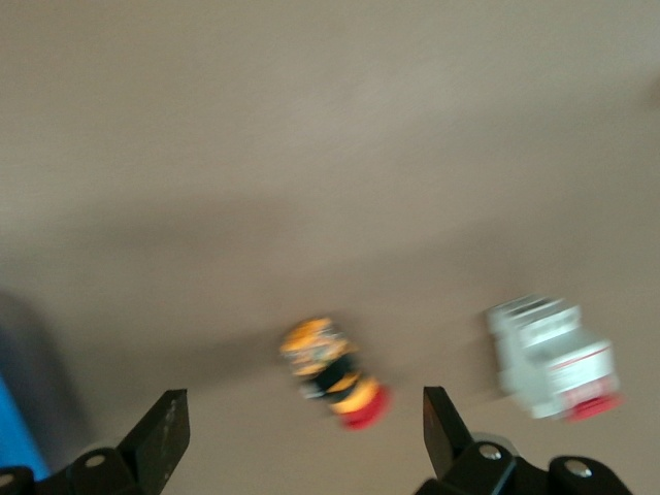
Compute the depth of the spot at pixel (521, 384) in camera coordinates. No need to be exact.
It's roughly 29 centimeters from the lens.

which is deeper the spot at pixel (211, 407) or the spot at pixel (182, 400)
Looks like the spot at pixel (211, 407).

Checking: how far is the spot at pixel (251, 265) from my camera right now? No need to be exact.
Maybe 27 centimeters.

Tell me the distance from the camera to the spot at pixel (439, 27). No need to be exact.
I'd estimate 26 centimeters.

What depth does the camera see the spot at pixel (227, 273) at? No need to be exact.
Its depth is about 27 centimeters.

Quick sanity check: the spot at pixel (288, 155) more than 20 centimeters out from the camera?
yes

